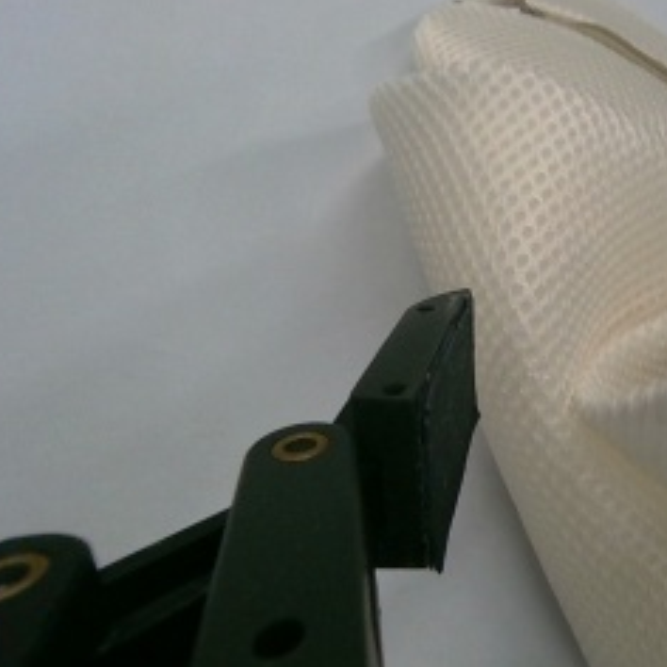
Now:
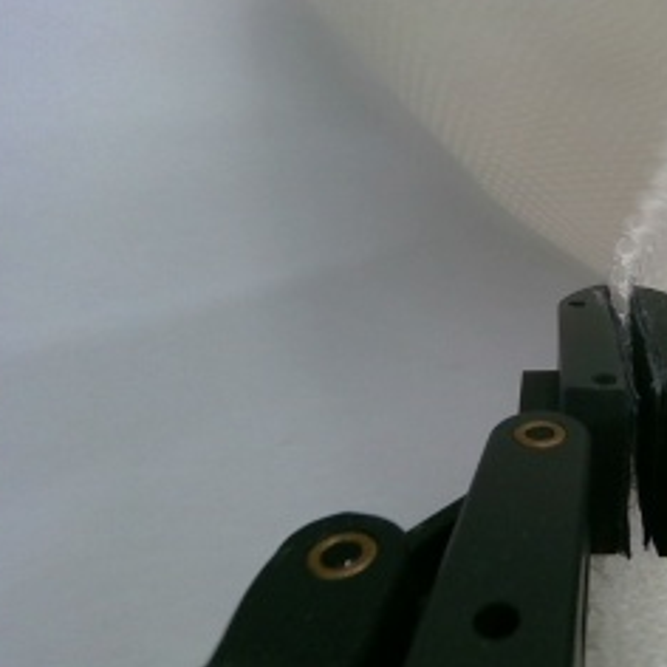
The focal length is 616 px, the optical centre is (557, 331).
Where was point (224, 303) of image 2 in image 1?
out of view
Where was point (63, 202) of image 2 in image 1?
out of view
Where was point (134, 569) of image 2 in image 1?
out of view
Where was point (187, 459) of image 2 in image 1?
out of view
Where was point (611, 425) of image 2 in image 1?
on the gripper
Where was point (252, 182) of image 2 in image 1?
out of view
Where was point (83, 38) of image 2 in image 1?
out of view
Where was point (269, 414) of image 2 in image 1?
out of view
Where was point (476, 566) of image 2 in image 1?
on the gripper
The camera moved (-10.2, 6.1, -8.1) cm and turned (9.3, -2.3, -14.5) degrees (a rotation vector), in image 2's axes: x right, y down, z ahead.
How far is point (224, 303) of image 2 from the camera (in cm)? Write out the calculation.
Match in image 1: out of view, so can't triangulate
Estimated depth: about 18.6 cm
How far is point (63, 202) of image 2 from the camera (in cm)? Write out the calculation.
Match in image 1: out of view, so can't triangulate
Estimated depth: about 18.0 cm
